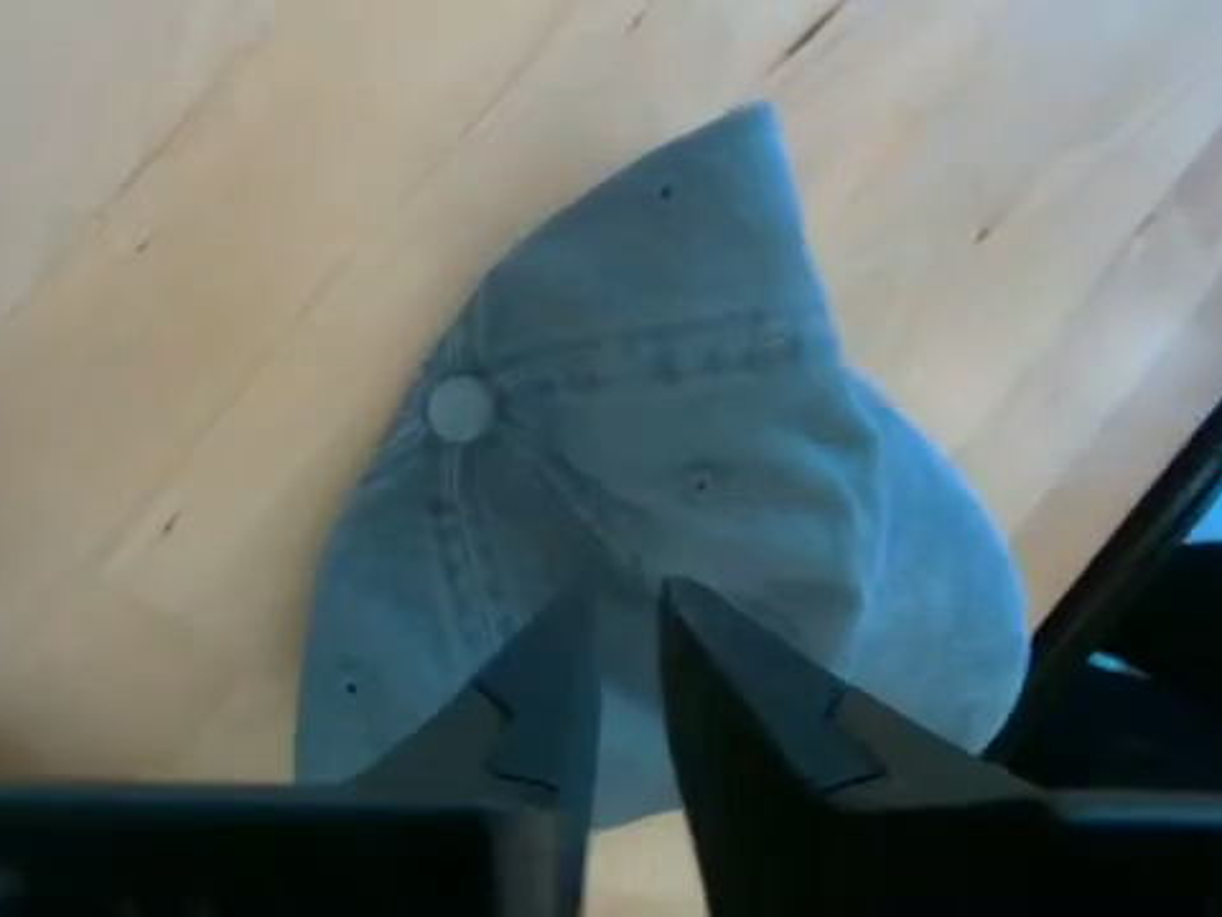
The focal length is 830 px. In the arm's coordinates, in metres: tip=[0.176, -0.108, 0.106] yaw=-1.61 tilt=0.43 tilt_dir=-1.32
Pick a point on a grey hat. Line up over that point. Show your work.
Grey hat: pixel (640, 436)
Where the gripper would land: (425, 476)
Error right in the image ≈ 0.045 m
Error up in the image ≈ 0.008 m
Image right, in the arm's axes = (cos(yaw), sin(yaw)) = (cos(-1.61), sin(-1.61)) = (-0.039, -0.999)
Image up, in the arm's axes = (-sin(yaw), cos(yaw)) = (0.999, -0.039)
Move = error right × image right + error up × image up = 0.045 × (-0.039, -0.999) + 0.008 × (0.999, -0.039) = (0.006, -0.045) m
Target = tip + move = (0.176, -0.108) + (0.006, -0.045) = (0.182, -0.153) m
Distance to move = √(0.006² + (-0.045)²) = 0.045 m
Lined up already (within 0.02 m)? 0.045 ≥ 0.02, so no
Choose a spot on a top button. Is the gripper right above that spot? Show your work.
Top button: pixel (459, 398)
Where the gripper would land: (425, 476)
Error right in the image ≈ 0.007 m
Error up in the image ≈ 0.016 m
Image right, in the arm's axes = (cos(yaw), sin(yaw)) = (cos(-1.61), sin(-1.61)) = (-0.039, -0.999)
Image up, in the arm's axes = (-sin(yaw), cos(yaw)) = (0.999, -0.039)
Move = error right × image right + error up × image up = 0.007 × (-0.039, -0.999) + 0.016 × (0.999, -0.039) = (0.016, -0.008) m
Target = tip + move = (0.176, -0.108) + (0.016, -0.008) = (0.192, -0.116) m
Distance to move = √(0.016² + (-0.008)²) = 0.018 m
Lined up (within 0.02 m)? 0.018 < 0.02, so yes
